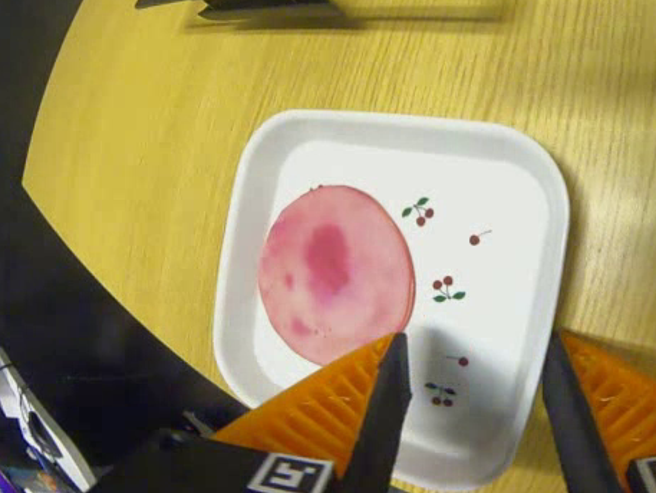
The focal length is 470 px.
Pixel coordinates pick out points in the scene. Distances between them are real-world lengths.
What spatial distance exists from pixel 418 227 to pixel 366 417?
0.305 ft

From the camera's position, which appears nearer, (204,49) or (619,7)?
(619,7)

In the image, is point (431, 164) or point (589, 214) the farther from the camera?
point (431, 164)

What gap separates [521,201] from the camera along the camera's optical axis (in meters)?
0.154

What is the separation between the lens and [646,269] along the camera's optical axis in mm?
129

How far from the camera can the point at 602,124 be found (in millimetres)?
136

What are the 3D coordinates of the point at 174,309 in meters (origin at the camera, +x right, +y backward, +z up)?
(-0.102, -0.295, -0.049)

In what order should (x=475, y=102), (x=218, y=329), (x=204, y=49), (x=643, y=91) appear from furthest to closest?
(x=204, y=49), (x=218, y=329), (x=475, y=102), (x=643, y=91)

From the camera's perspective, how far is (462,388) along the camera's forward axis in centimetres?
16.9

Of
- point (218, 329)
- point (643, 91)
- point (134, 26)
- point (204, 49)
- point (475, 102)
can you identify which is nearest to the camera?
point (643, 91)

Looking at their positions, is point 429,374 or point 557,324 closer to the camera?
point 557,324

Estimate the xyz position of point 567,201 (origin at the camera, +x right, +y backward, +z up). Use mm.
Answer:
(74, -132, 14)

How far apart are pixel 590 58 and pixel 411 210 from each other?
96mm

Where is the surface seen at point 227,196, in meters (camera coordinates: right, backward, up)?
(-0.057, -0.258, 0.029)

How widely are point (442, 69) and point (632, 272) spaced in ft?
0.389

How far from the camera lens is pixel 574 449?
3.53 inches

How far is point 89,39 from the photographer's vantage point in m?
0.488

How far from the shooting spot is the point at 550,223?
0.145 m

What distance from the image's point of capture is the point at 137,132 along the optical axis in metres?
0.340

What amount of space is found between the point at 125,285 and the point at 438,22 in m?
0.301

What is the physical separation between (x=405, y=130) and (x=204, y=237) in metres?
0.150

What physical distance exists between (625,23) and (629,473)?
166mm

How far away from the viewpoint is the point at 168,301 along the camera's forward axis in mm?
299
